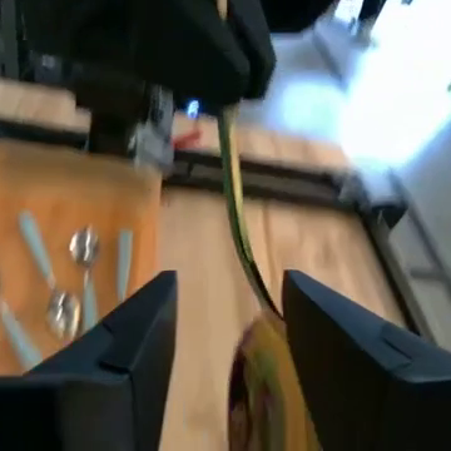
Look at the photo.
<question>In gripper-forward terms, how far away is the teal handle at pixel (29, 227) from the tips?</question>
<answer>about 31.7 centimeters</answer>
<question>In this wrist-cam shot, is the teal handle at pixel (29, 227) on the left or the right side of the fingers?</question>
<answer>left</answer>
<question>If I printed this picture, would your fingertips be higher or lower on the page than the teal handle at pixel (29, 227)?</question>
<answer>lower</answer>
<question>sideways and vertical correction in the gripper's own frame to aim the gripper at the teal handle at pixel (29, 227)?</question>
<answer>19.7 centimeters left; 10.4 centimeters down</answer>
